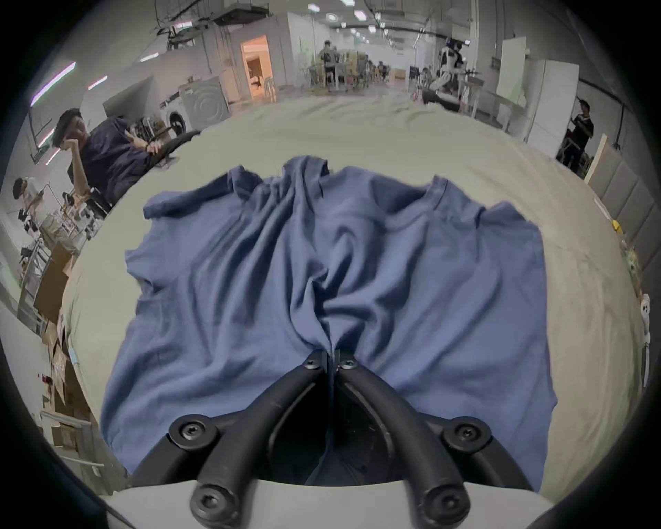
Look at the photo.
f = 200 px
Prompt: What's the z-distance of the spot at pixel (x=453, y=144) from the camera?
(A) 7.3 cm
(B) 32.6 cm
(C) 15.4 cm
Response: B

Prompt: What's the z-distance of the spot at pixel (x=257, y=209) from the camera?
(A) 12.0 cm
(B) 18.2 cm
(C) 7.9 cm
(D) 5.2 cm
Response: B

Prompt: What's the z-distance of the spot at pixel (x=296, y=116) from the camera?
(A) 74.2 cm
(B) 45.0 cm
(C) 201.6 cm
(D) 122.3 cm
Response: B

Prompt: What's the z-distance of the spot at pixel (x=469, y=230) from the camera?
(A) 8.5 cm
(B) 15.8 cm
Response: B

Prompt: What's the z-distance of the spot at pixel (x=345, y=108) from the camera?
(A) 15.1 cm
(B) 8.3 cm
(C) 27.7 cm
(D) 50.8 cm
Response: D

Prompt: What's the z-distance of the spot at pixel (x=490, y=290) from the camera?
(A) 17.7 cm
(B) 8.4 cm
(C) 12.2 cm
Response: C

